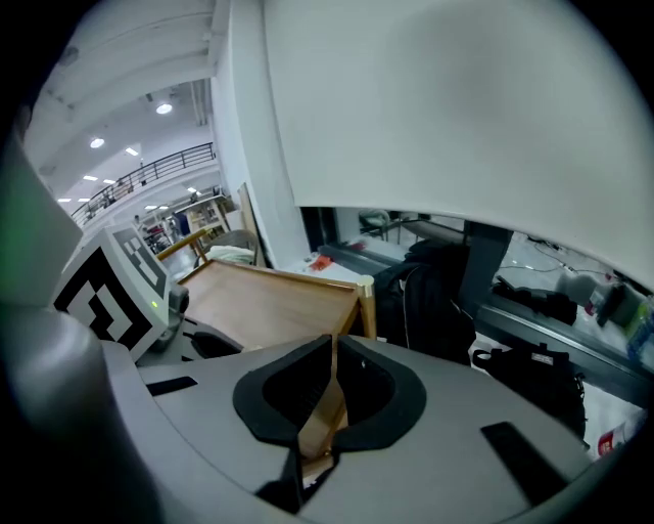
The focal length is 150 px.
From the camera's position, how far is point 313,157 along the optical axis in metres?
0.557

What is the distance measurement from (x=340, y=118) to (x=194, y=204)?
1.861 m

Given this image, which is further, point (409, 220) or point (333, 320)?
point (409, 220)

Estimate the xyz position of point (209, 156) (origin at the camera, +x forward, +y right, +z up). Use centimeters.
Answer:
(395.8, -437.3, 367.3)

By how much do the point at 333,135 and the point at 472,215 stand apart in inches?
18.27

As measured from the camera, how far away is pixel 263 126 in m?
0.628

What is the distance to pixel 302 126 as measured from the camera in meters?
0.519

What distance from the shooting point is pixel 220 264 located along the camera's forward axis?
0.493 m

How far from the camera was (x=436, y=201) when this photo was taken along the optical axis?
0.288m

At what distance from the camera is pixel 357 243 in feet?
3.666

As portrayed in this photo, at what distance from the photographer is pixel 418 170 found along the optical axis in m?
0.289

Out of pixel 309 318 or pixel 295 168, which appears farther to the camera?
pixel 295 168

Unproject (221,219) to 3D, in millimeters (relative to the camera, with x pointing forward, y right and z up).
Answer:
(1590, -1358, 489)

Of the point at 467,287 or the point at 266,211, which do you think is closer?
the point at 467,287

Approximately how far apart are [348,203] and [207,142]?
6541 mm

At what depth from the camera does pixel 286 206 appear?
86.2 centimetres

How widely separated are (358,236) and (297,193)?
0.621 m
